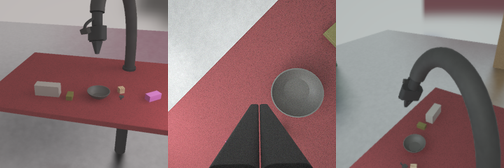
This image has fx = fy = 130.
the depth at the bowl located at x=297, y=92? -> 339 millimeters or so.
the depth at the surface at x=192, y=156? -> 528 millimeters or so.
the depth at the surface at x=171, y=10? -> 1345 millimeters or so.
